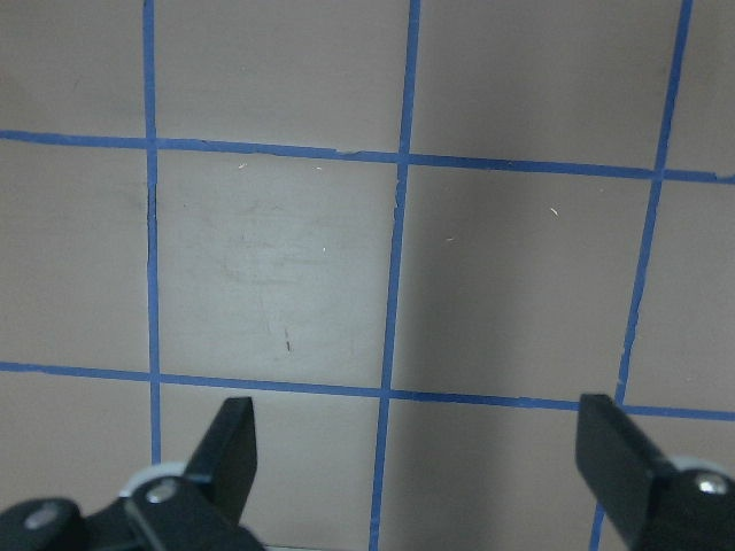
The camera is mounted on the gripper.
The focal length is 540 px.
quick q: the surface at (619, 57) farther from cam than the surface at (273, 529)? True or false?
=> false
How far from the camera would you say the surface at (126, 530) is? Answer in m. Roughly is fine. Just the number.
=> 0.09
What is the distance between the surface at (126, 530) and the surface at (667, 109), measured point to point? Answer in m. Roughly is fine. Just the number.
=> 0.54
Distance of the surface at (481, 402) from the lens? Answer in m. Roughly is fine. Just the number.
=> 0.56
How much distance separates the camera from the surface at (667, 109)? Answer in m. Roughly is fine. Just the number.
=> 0.49
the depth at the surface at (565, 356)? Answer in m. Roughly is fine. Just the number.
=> 0.54
